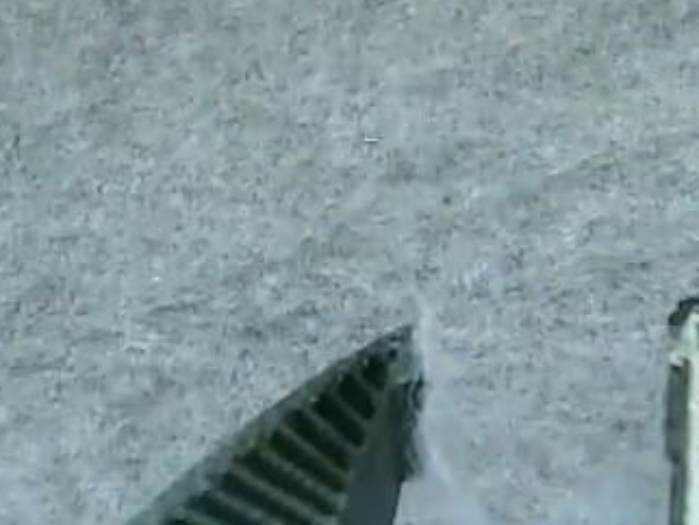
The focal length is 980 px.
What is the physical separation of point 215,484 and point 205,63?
0.491ft

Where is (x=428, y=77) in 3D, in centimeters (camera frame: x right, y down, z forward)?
(1.8, -4.2, 21.9)

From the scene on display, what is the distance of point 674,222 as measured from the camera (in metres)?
0.19

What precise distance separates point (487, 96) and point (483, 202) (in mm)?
25

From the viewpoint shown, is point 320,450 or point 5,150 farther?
point 5,150

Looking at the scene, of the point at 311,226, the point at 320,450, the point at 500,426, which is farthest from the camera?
the point at 311,226

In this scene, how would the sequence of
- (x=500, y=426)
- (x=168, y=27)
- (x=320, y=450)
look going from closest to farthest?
(x=320, y=450) → (x=500, y=426) → (x=168, y=27)

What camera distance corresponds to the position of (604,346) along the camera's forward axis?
0.19 m

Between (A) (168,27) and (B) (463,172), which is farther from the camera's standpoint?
(A) (168,27)

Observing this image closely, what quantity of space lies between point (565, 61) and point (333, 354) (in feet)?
0.27

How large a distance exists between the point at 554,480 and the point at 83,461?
9.7 cm

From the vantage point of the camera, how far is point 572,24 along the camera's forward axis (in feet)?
0.70

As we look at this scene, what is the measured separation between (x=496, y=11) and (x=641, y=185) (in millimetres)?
54

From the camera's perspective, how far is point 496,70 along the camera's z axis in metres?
0.21

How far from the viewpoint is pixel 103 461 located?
210mm

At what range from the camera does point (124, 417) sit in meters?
0.21

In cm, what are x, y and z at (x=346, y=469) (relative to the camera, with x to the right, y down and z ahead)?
(0.0, 2.3, 11.1)

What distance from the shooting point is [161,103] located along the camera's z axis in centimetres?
23.4

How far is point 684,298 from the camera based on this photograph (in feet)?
0.62

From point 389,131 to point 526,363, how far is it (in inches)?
2.39

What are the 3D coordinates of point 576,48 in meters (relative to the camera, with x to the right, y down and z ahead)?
(0.050, -0.047, 0.211)

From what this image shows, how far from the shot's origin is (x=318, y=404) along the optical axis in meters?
0.12
